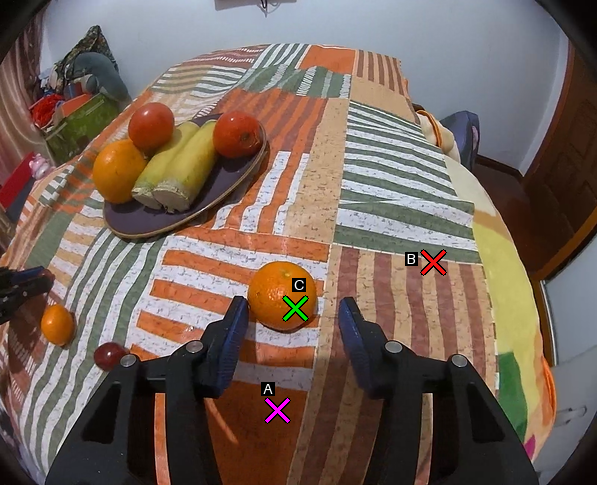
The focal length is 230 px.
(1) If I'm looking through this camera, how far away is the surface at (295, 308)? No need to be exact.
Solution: 4 inches
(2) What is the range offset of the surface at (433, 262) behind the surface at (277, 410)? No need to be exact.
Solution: 2 inches
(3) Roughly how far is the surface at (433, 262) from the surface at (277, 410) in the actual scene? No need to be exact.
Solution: 6 inches
